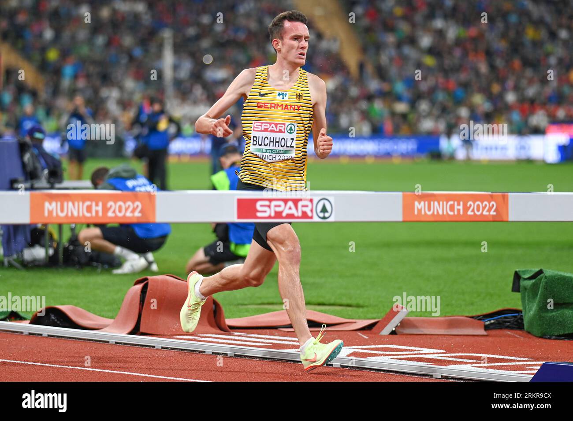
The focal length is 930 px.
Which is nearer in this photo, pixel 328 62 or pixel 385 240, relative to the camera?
pixel 328 62

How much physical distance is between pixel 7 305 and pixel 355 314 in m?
3.36

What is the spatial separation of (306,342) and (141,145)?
13604 millimetres

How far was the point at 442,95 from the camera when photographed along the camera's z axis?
43844 millimetres

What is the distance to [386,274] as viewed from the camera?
11992 millimetres

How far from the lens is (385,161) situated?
133ft

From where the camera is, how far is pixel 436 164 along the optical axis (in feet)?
122

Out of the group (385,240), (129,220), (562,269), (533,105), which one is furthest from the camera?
(533,105)

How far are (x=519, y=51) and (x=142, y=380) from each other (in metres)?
42.3

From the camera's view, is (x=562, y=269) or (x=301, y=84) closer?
(x=301, y=84)

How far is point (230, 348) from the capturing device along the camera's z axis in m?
6.79

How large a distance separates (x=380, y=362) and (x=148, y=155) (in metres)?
13.6

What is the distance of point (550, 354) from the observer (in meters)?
7.05

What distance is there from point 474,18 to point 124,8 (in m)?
18.0

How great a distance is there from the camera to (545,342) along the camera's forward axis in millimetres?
7582

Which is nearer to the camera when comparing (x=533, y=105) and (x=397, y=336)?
(x=397, y=336)

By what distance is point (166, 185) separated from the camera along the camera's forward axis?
20.1 meters

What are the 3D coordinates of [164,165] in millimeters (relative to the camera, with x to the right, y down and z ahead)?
(-2574, -941, 19609)

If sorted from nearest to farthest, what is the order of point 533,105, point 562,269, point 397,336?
point 397,336 < point 562,269 < point 533,105

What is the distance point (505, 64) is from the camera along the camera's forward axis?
147 ft

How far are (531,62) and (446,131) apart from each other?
22.9ft

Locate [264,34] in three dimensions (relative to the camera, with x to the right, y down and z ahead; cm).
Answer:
(-110, -874, 4616)

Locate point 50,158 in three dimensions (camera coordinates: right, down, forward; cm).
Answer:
(-318, -70, 1254)
